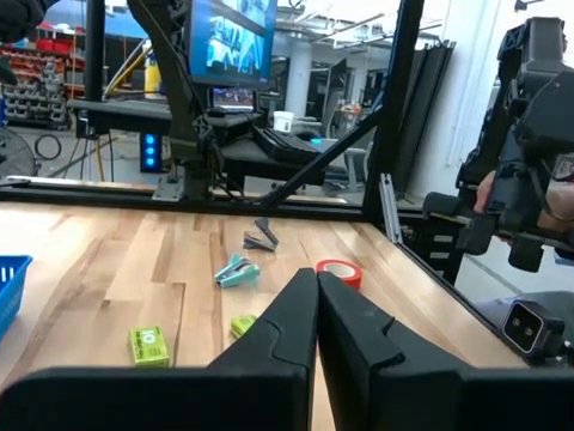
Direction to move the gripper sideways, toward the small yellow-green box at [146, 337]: left.
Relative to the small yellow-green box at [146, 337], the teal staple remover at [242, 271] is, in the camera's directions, 7.5 centimeters to the right, 4.1 centimeters up and 15.6 centimeters forward.
